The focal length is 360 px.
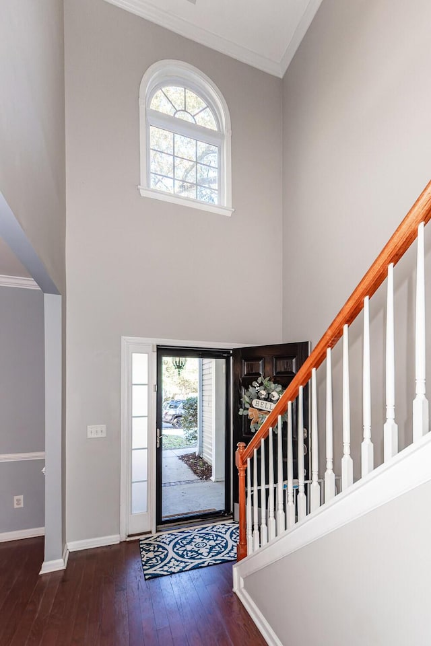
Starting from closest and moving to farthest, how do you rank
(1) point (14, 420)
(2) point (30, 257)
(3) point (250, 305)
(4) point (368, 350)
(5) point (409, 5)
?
(4) point (368, 350)
(2) point (30, 257)
(5) point (409, 5)
(1) point (14, 420)
(3) point (250, 305)

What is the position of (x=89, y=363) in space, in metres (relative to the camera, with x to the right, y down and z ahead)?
(-1.20, 0.38, 3.43)

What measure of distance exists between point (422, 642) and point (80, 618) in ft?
7.13

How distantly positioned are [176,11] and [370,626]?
210 inches

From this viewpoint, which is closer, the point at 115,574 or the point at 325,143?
the point at 115,574

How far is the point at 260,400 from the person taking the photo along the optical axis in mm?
3574

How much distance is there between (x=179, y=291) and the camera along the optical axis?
152 inches

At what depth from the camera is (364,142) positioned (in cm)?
305

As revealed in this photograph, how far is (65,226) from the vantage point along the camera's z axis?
11.2 feet

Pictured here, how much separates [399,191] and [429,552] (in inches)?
94.8

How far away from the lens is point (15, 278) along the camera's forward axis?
11.9 ft

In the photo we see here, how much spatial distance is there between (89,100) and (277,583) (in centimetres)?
431

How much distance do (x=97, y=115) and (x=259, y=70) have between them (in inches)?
86.9

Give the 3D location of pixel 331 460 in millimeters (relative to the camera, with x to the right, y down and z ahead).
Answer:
(542, 643, 1683)

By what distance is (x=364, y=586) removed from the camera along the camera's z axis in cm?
140

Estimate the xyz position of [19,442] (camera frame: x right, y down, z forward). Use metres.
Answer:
(-1.94, 1.18, 3.57)

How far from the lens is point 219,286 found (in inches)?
160

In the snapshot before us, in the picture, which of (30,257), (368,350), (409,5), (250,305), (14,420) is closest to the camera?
(368,350)

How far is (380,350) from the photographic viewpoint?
9.06 feet

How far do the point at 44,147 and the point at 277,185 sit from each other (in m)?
2.90

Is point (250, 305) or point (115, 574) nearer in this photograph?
point (115, 574)

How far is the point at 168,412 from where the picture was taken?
12.9ft

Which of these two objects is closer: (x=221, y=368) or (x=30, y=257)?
(x=30, y=257)
